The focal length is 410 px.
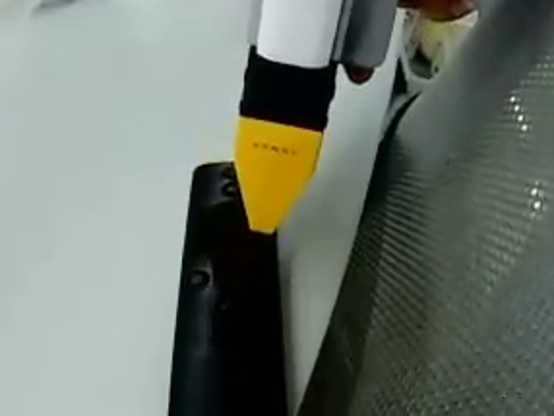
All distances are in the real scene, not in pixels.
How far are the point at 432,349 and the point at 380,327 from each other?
29 millimetres

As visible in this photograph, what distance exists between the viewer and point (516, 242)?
0.403 ft

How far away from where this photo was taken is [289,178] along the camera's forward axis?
0.130 metres

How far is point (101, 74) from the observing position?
0.961 ft

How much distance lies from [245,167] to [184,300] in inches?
1.97

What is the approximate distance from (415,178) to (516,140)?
6.2cm

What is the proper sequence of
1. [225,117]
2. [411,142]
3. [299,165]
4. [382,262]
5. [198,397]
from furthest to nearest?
[225,117]
[411,142]
[382,262]
[299,165]
[198,397]

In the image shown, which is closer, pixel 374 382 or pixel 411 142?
pixel 374 382

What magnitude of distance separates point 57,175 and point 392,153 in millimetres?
190

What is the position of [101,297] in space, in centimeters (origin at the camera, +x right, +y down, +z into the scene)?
(-7.2, 3.7, 15.6)

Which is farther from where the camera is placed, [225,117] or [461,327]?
[225,117]

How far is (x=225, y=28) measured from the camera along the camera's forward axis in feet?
1.155

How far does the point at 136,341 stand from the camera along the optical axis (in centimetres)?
14.3

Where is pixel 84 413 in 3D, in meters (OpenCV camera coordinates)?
(-0.068, 0.073, 0.121)

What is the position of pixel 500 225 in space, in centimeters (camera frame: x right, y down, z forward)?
(8.2, 0.5, 13.3)

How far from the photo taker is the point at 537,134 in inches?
5.03

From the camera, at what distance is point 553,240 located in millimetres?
108

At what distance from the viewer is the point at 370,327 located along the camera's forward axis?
0.531 ft

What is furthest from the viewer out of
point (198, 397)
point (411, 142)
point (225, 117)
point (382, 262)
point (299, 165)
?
point (225, 117)

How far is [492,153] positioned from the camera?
0.488 ft

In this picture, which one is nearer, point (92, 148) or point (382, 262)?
point (382, 262)

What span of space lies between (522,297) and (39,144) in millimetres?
268

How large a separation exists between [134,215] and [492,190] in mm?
159
